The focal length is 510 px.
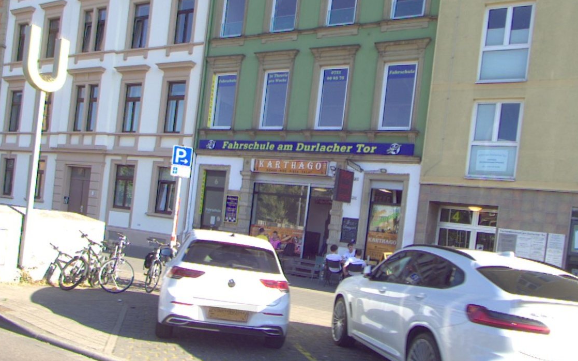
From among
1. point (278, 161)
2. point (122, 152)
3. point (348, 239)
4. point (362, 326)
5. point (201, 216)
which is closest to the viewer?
point (362, 326)

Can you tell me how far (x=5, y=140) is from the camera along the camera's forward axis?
2748 cm

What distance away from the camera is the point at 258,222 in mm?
21176

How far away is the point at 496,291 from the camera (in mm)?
4499

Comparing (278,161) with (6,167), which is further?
(6,167)

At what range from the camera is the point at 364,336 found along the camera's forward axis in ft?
22.0

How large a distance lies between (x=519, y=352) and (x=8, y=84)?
2981 cm

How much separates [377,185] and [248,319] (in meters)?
11.3

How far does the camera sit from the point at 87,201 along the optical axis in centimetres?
2385

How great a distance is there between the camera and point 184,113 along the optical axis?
2115 centimetres

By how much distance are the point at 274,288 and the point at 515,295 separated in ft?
9.60

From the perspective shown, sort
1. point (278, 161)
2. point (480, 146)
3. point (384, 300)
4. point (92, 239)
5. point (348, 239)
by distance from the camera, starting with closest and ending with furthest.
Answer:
point (384, 300) → point (92, 239) → point (480, 146) → point (348, 239) → point (278, 161)

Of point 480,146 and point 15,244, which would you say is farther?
point 480,146

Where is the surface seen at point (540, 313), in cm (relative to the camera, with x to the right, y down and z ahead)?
(209, 107, 417)

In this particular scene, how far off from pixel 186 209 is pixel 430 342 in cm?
1646

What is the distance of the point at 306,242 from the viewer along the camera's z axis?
18658 millimetres

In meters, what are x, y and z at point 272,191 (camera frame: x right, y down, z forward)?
(-0.72, 0.50, 21.95)

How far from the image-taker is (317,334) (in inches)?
333

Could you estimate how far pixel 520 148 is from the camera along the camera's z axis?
47.5ft

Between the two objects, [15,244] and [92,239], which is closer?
[15,244]

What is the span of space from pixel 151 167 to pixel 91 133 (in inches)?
155

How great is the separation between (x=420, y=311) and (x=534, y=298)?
45.9 inches

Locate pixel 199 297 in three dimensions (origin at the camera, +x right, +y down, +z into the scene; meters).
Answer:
(-1.09, 1.38, 6.13)
